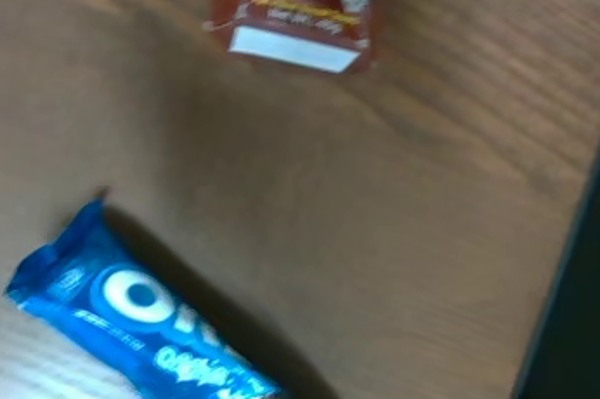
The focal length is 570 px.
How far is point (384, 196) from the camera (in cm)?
29.1
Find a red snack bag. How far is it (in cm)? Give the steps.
Location: (295, 13)
Edges: (212, 18), (377, 18)
Size in the image = 377 - 212 = 165 px
True size: about 7.1 cm
Depth = focal length * true size / size in the image = 570 * 7.1 / 165 = 24.5 cm
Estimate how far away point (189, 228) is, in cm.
27.2
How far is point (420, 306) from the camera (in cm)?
30.0
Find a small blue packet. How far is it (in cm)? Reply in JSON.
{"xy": [80, 285], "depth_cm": 22.6}
